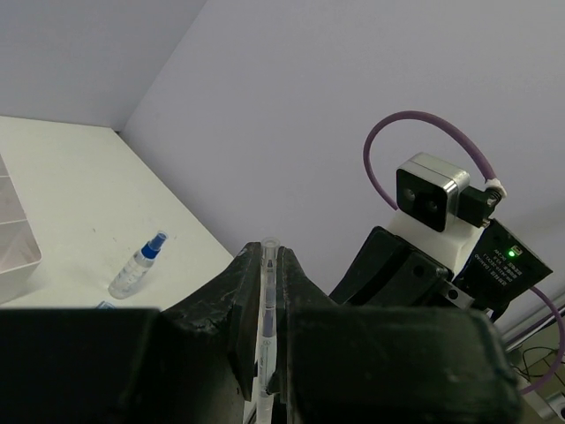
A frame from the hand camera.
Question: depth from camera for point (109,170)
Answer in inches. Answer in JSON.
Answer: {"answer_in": 29.7}

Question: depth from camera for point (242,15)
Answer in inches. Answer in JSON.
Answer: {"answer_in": 31.2}

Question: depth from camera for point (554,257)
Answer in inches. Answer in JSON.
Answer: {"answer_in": 26.5}

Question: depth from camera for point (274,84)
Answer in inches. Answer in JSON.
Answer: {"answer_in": 31.3}

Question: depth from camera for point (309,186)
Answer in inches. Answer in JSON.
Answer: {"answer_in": 31.8}

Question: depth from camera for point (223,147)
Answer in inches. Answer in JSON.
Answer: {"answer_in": 33.8}

